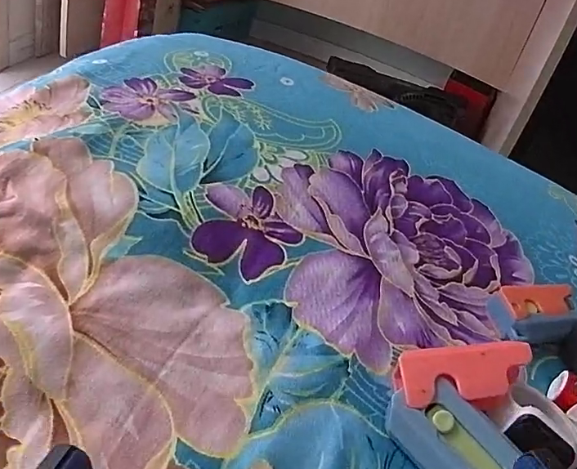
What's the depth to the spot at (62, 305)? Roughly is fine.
0.22 metres

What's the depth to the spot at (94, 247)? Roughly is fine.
0.25 metres

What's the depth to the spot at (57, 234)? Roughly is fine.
0.25 metres

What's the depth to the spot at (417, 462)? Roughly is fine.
0.20 metres

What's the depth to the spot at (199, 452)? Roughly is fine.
0.18 metres

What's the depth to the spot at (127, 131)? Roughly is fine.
0.34 metres

